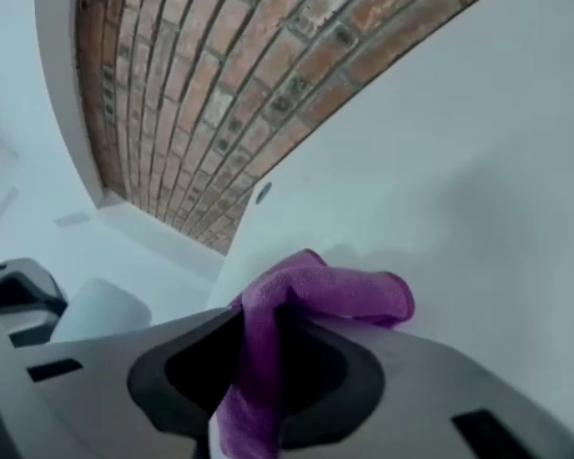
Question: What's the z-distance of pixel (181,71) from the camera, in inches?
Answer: 11.6 inches.

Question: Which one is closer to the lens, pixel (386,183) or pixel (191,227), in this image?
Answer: Pixel (386,183).

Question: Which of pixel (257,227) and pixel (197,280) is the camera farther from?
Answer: Pixel (197,280).

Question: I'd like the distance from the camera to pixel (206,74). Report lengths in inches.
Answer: 11.8 inches.

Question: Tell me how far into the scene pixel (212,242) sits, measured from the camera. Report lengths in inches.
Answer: 43.5 inches.

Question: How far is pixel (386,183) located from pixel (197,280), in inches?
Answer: 47.3 inches.

